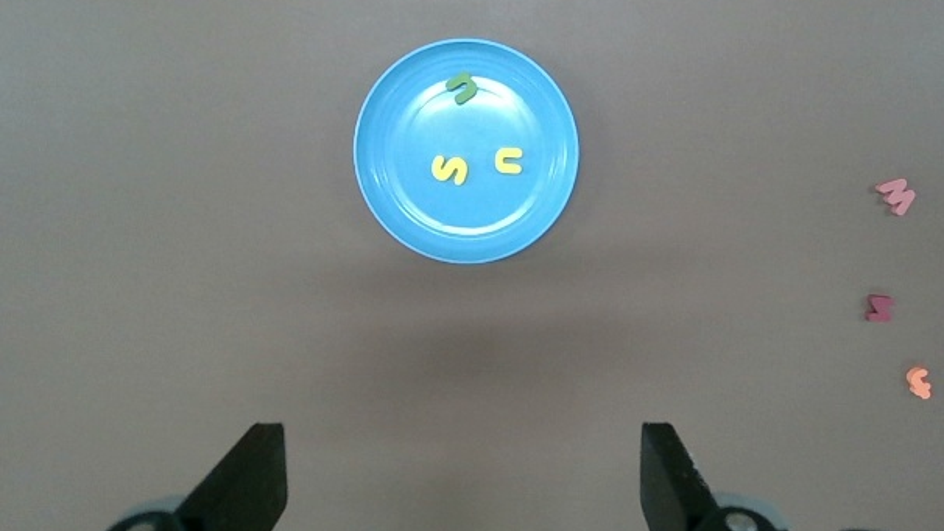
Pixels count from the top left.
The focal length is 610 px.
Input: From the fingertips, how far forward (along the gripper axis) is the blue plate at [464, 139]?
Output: Still 39.2 centimeters.
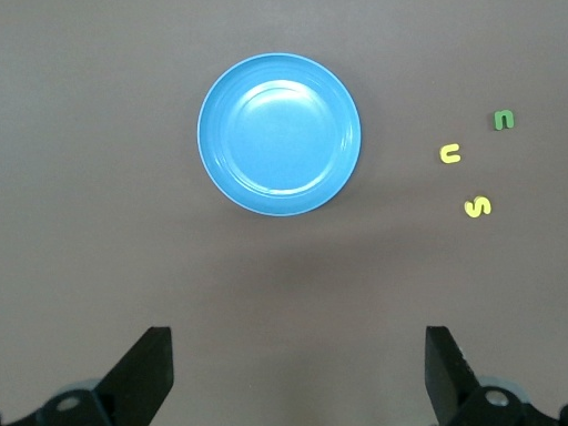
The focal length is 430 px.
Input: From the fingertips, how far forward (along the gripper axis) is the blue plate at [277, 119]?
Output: Still 38.0 centimeters.
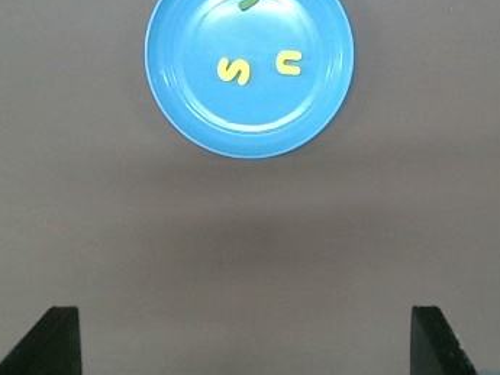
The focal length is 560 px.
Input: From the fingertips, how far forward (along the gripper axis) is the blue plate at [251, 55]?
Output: Still 39.2 centimeters.
